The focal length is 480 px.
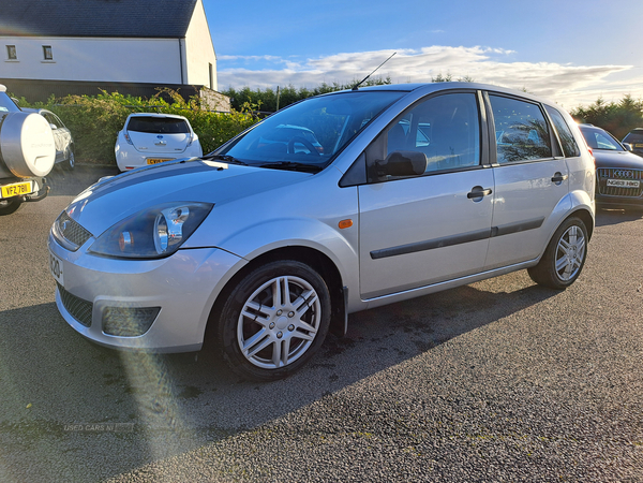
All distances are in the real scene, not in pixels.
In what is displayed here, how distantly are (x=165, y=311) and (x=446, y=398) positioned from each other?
1558mm

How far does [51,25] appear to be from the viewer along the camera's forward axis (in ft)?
105

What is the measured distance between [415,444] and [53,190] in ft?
33.0

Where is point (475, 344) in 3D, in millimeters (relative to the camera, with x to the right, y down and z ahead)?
(1062, 707, 3295)

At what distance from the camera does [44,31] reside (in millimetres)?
31641

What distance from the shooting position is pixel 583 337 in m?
3.44

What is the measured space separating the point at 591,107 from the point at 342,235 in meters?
34.3

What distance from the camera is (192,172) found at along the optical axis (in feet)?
10.2

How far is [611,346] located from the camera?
331cm

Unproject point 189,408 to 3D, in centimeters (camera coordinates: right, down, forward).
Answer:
(-69, 87, 248)

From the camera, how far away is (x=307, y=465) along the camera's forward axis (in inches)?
80.8

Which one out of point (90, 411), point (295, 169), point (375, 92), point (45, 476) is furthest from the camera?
point (375, 92)

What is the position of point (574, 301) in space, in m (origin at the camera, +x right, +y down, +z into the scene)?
(2.22, 0.52, 4.18)

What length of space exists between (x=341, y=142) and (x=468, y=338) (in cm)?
164

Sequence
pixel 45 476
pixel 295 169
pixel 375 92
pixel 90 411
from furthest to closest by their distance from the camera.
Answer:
pixel 375 92
pixel 295 169
pixel 90 411
pixel 45 476

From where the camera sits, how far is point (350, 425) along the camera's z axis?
2.34 metres

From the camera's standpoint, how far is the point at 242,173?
2922mm

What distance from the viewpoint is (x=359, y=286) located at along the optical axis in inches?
117

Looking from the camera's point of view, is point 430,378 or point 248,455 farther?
point 430,378

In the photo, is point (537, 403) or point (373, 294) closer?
point (537, 403)

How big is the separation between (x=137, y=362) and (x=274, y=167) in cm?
146

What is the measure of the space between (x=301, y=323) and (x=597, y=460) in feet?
5.13

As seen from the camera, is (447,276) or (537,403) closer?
(537,403)
